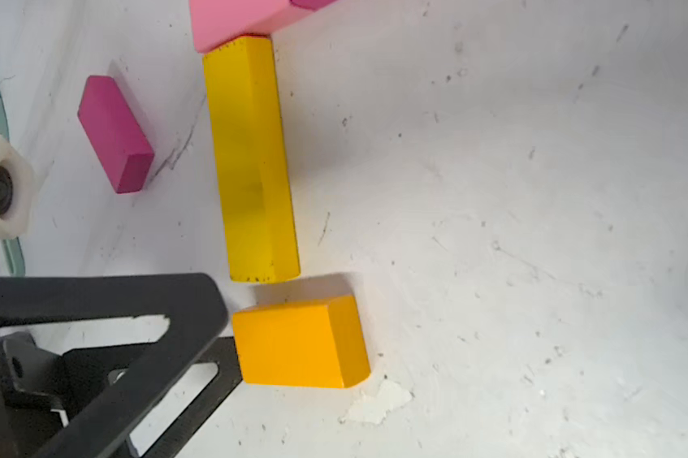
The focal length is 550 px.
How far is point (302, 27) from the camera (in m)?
0.207
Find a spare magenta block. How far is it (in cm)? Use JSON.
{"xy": [118, 134], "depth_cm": 29.3}
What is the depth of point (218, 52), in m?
0.221
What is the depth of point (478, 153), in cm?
16.3
